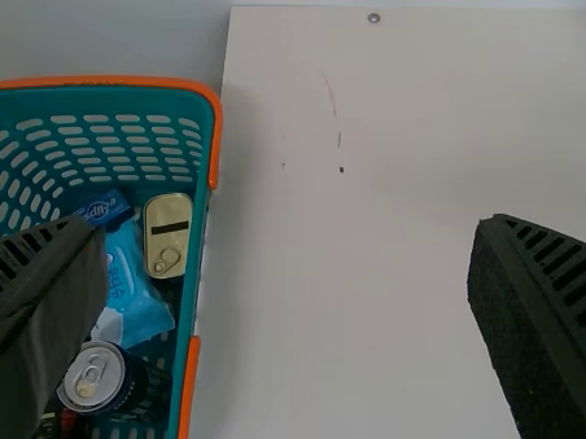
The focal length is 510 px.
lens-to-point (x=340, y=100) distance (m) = 0.53
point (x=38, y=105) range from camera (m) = 0.52
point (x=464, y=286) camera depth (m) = 0.45
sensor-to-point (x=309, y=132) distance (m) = 0.52
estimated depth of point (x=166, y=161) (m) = 0.60
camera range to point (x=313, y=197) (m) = 0.49
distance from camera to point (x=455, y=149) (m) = 0.50
